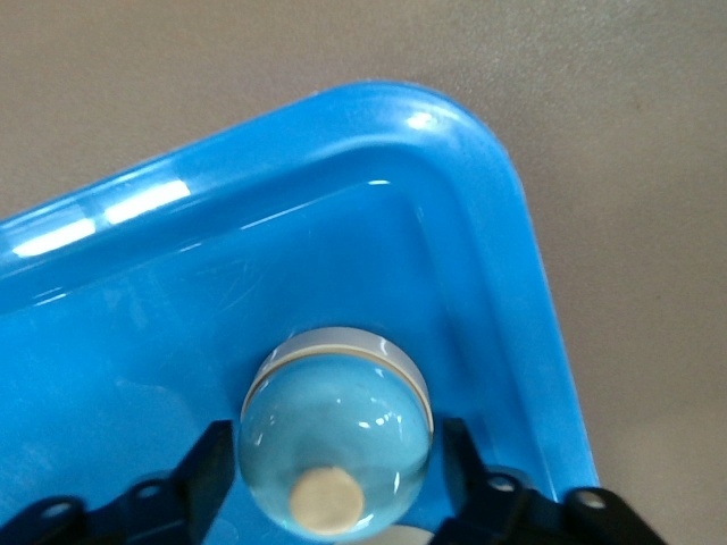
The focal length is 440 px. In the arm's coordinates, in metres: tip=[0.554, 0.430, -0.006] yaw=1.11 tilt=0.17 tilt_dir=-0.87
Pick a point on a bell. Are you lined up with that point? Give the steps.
Bell: at (335, 437)
Spot straight below the gripper: (337, 434)
Offset right in the image ≈ 0.005 m
Offset up in the image ≈ 0.026 m
Image right, in the arm's axes = (cos(yaw), sin(yaw)) = (cos(1.11), sin(1.11)) = (0.445, 0.896)
Image up, in the arm's axes = (-sin(yaw), cos(yaw)) = (-0.896, 0.445)
Move = offset right × image right + offset up × image up = 0.005 × (0.445, 0.896) + 0.026 × (-0.896, 0.445) = (-0.021, 0.016) m
Target = tip + move = (0.554, 0.430) + (-0.021, 0.016) = (0.533, 0.446) m
Length of the move = √((-0.021)² + 0.016²) = 0.026 m
Lined up (within 0.02 m)? 0.026 ≥ 0.02, so no
